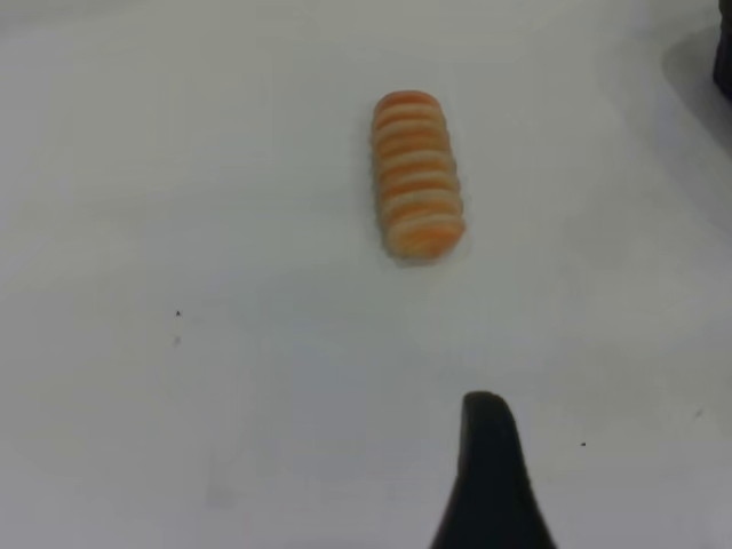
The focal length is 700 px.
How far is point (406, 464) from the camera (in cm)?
47.0
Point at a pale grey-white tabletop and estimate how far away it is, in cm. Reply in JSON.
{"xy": [206, 343], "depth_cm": 49.9}
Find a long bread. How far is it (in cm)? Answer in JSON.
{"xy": [418, 174], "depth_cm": 52.3}
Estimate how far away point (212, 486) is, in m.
0.457
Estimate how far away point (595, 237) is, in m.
0.555
